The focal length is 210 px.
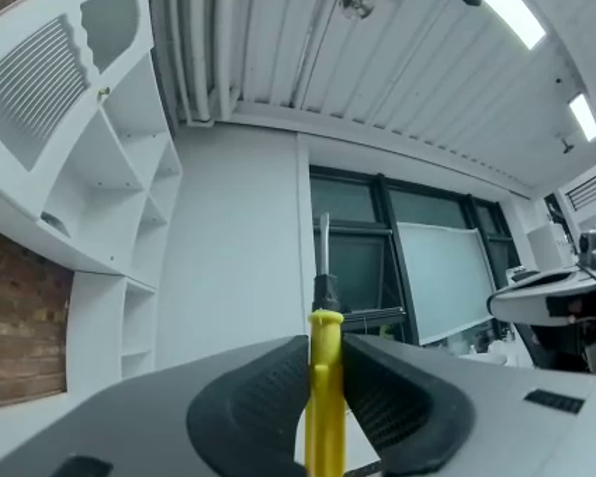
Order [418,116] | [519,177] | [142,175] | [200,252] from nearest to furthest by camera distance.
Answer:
[142,175], [200,252], [418,116], [519,177]

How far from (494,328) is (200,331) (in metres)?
3.158

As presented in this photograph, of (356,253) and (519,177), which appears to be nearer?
(356,253)

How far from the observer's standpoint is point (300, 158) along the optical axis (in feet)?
5.496

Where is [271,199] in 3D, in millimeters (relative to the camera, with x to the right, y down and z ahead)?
(-185, -277, 1484)

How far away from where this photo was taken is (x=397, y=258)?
5.851ft

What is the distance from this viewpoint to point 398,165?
2.040m

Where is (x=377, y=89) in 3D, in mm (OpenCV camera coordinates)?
(643, -1282, 1501)

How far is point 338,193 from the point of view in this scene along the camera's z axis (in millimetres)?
2085

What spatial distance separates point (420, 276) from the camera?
1.863 metres

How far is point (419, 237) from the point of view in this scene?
204.6cm

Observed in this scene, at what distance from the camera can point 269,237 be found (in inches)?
54.00

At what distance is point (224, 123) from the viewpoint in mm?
1643

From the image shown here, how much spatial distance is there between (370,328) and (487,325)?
182.4cm

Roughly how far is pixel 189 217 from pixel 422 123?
2.254 m

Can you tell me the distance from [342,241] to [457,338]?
1647 mm

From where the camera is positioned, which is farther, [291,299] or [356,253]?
[356,253]

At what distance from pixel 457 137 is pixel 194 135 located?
2.676 metres

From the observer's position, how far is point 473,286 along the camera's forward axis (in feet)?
6.547

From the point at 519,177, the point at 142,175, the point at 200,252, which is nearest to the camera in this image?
the point at 142,175

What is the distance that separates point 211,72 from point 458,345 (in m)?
3.406

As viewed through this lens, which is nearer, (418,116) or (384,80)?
(384,80)

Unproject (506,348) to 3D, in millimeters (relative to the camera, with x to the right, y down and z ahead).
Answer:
(2137, 1175, 1433)
